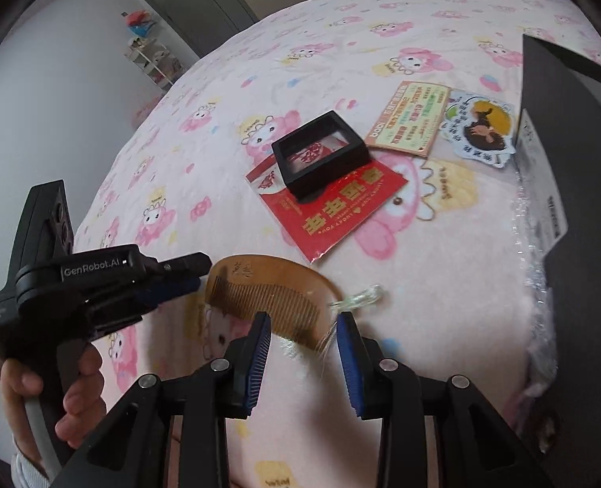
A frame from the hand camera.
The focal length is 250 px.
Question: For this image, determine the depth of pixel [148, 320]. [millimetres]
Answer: roughly 218 mm

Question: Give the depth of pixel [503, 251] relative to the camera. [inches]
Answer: roughly 4.3 in

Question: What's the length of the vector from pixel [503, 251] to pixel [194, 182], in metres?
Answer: roughly 0.318 m

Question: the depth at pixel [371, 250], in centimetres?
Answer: roughly 14.9 cm

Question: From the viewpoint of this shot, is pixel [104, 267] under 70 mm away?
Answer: no

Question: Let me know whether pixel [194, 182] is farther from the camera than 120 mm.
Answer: yes

